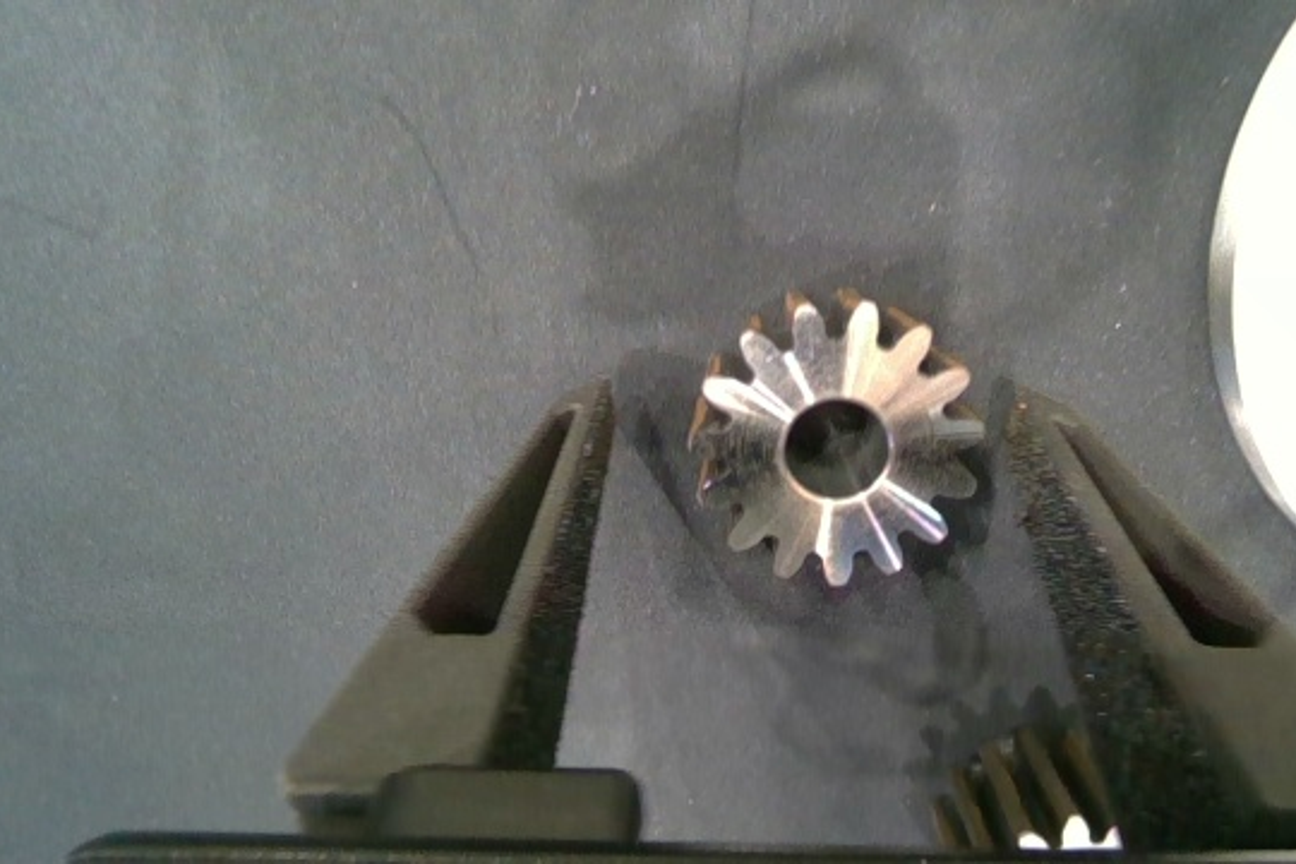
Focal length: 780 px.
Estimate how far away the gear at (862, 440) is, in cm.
12.4
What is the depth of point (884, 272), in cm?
12.8
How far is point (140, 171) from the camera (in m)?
0.124
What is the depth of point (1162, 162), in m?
0.124
